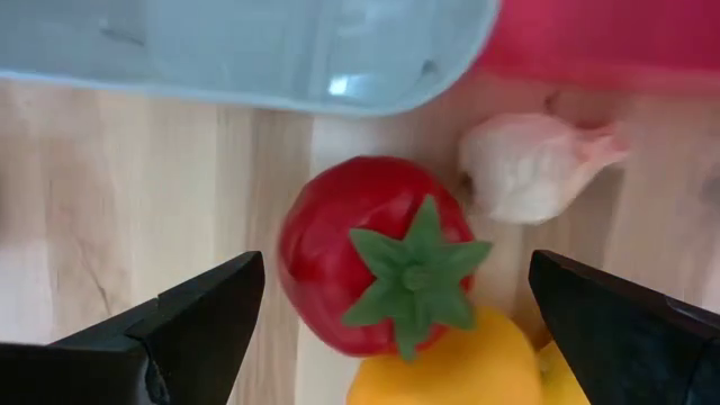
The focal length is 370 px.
Of the white garlic bulb or the red tomato at (x=371, y=253), which would a right-moving sweep hit last? Return JSON.
Answer: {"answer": "the white garlic bulb"}
If you subtract the horizontal image position of the white garlic bulb from that of the red tomato at (x=371, y=253), measured from the left edge, is the result positive? Return JSON.
Answer: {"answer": "no"}
With y measured upward from the image's bottom edge, which of the yellow lemon or the red tomato at (x=371, y=253) comes first when sorting by y ascending? Return JSON.
Answer: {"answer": "the yellow lemon"}
